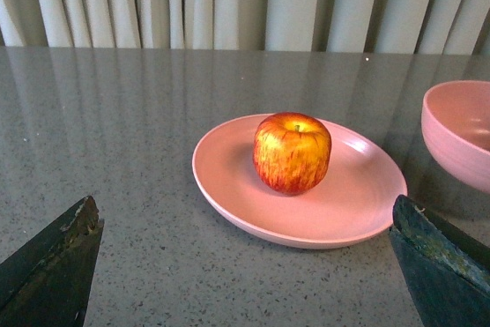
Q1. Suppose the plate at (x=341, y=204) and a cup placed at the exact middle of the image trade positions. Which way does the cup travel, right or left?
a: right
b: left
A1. a

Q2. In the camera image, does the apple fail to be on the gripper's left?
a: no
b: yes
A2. b

